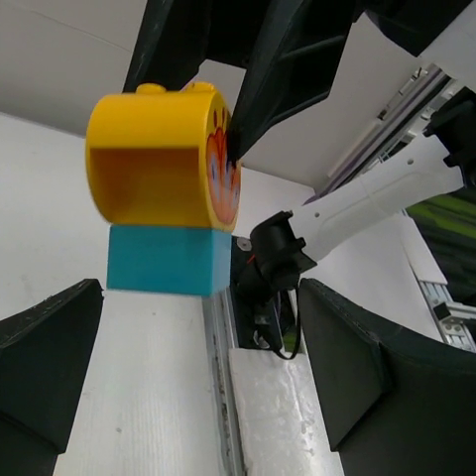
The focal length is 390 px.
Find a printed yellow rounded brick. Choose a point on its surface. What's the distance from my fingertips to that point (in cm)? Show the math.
Where the fingertips would meet: pixel (196, 285), depth ~ 14.9 cm
Printed yellow rounded brick: pixel (160, 169), depth ~ 10.2 cm
Forward = object depth - fingertip depth = 10.2 - 14.9 = -4.7 cm
Right of the fingertips ~ -0.8 cm
Down from the fingertips ~ -3.6 cm
Distance = sqrt(forward**2 + right**2 + down**2) = sqrt((-4.7)**2 + (-0.8)**2 + (-3.6)**2) = 6.0 cm
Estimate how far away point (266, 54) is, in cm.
12.1
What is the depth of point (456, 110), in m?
0.400
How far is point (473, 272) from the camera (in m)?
2.915
